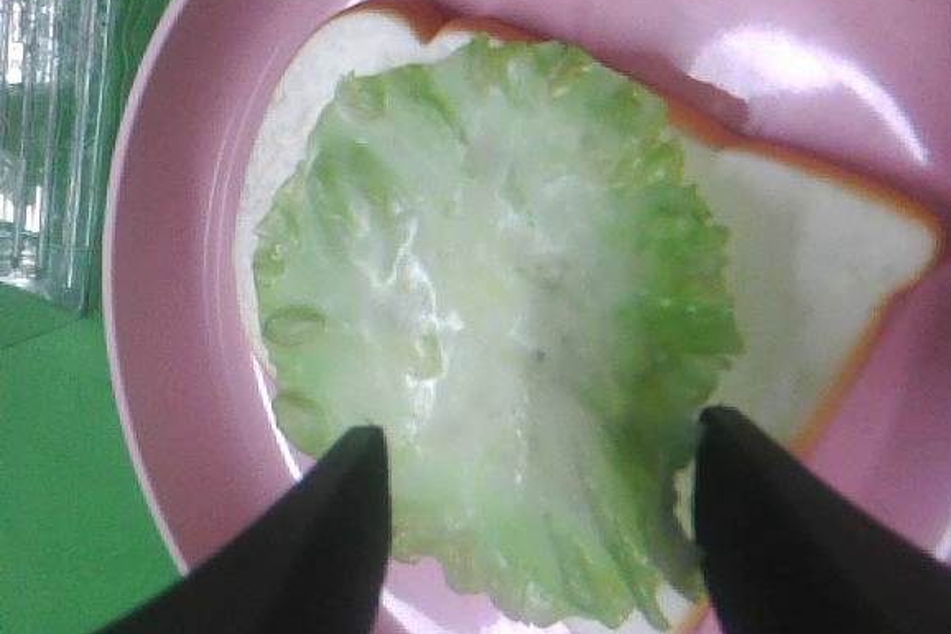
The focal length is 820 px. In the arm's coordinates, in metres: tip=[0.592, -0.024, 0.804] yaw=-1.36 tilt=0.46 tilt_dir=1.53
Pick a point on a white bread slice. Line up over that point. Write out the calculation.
White bread slice: pixel (807, 275)
Spot straight below the gripper: (597, 400)
Error right in the picture ≈ 0.031 m
Error up in the picture ≈ 0.023 m
Picture right, in the arm's axes = (cos(yaw), sin(yaw)) = (cos(-1.36), sin(-1.36)) = (0.209, -0.978)
Picture up, in the arm's axes = (-sin(yaw), cos(yaw)) = (0.978, 0.209)
Move = error right · picture right + error up · picture up = 0.031 · (0.209, -0.978) + 0.023 · (0.978, 0.209) = (0.029, -0.026) m
Goal = tip + move = (0.592, -0.024) + (0.029, -0.026) = (0.621, -0.050) m
Distance to move = √(0.029² + (-0.026)²) = 0.039 m
Lined up before moving (within 0.02 m)? 0.039 ≥ 0.02, so no
